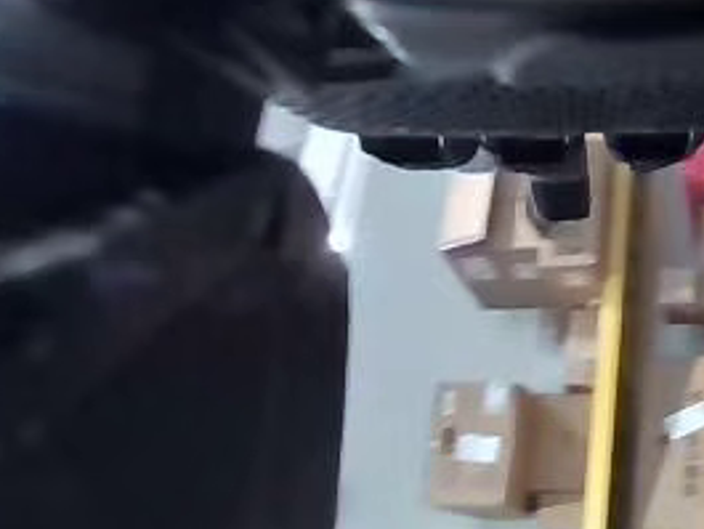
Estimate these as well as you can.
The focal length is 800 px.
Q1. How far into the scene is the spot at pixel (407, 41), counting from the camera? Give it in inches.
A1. 2.3 inches

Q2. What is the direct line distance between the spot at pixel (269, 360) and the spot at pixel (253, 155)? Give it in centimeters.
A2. 1.6 centimeters

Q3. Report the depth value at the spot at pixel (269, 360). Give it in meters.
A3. 0.068 meters

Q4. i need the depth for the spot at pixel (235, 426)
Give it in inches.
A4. 2.6 inches

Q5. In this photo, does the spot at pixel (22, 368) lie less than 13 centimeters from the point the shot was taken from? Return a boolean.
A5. True

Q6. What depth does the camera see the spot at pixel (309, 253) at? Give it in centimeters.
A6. 7.3 centimeters

